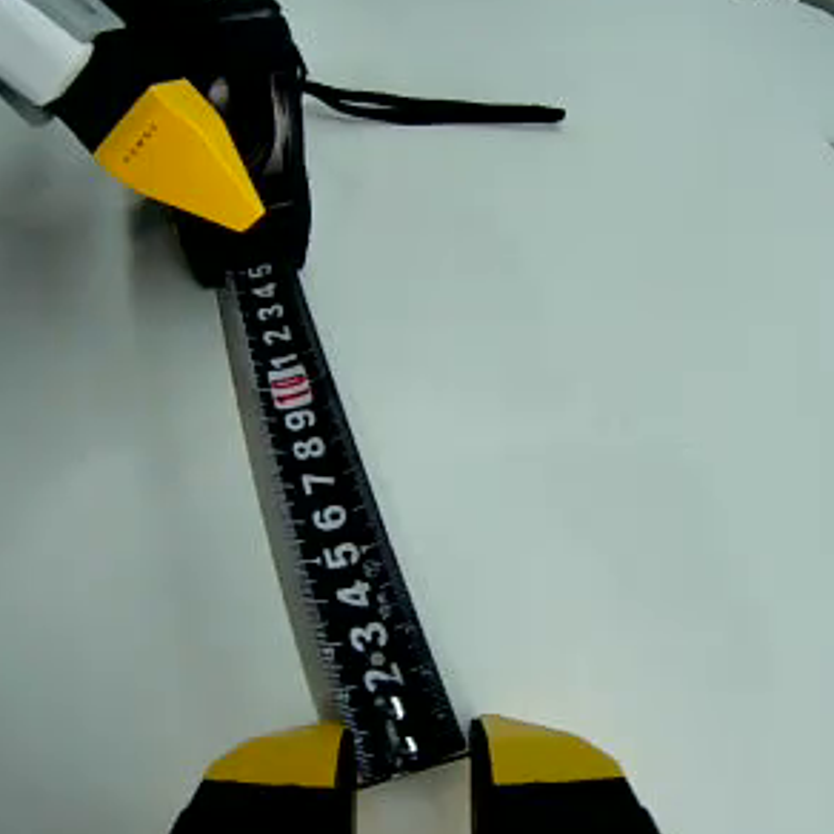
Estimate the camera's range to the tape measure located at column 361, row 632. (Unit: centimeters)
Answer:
Roughly 12 cm.
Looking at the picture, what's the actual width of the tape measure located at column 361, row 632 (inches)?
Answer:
roughly 1 in
